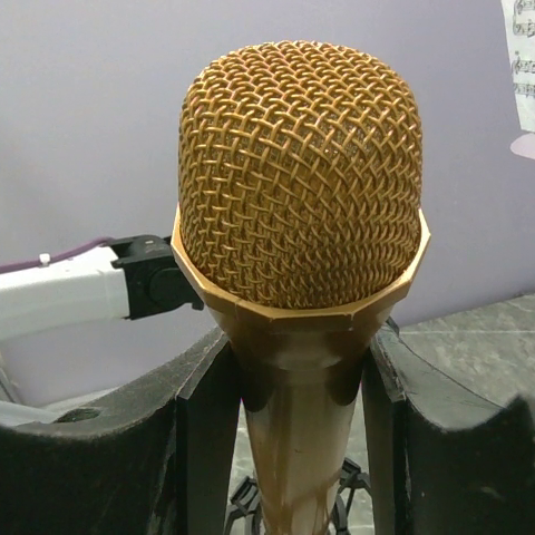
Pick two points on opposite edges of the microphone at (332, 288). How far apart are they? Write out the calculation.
Actual size ≈ 3.7 cm
Edge pixels: (195, 288), (408, 288)
Apparent size = 408 - 195 = 213 px
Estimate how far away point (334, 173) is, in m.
0.069
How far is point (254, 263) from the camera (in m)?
0.076
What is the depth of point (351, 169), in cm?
7.0
